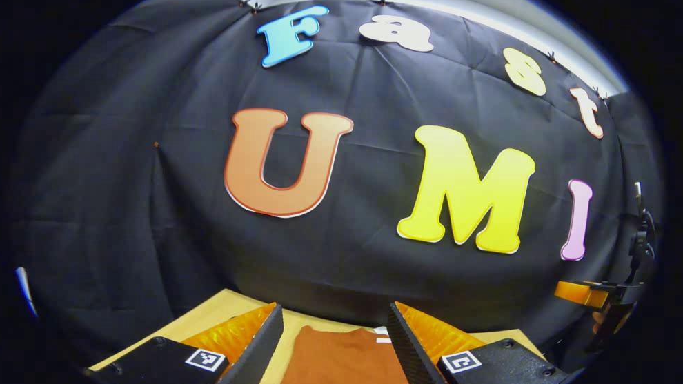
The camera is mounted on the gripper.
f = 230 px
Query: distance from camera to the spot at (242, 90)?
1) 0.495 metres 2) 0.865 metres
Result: 1) 0.495 metres
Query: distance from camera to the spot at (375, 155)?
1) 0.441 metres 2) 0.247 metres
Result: 1) 0.441 metres
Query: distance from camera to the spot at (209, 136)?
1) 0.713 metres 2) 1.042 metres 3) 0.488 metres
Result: 3) 0.488 metres
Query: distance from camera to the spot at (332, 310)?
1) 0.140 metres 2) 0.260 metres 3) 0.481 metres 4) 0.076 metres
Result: 3) 0.481 metres
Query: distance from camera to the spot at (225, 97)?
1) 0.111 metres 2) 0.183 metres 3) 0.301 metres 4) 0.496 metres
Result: 4) 0.496 metres
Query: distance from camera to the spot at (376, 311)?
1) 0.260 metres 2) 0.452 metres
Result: 2) 0.452 metres
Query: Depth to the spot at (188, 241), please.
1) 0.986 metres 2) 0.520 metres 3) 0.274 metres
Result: 2) 0.520 metres
